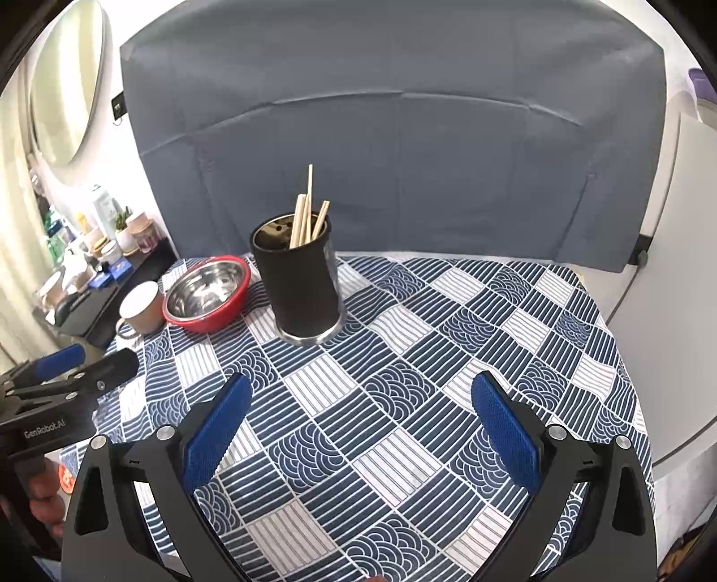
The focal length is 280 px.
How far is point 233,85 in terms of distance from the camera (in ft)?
1.10

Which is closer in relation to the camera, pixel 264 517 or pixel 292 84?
pixel 264 517

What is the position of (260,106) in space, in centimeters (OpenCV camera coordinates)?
(-16.5, -32.5, 36.3)

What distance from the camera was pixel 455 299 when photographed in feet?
1.49

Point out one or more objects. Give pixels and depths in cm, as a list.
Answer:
- black cylindrical holder (300,282): 33.4 cm
- beige mug (139,309): 39.2 cm

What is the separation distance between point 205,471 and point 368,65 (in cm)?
48.0

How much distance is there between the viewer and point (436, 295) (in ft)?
1.52

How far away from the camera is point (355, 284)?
1.635 feet

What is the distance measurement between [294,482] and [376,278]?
1.205 ft

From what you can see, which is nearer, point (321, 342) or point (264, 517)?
point (264, 517)

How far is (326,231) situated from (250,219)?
11.35 inches

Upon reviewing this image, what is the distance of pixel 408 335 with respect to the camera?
40.4 centimetres

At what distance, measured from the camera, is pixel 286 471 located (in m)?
0.27

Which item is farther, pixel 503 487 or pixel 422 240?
pixel 422 240

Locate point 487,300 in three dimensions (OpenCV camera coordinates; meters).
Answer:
(0.227, 0.004, 0.445)

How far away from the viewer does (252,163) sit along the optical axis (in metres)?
0.44

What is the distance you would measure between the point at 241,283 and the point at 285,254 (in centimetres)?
16.8

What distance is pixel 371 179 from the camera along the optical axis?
44.5 centimetres
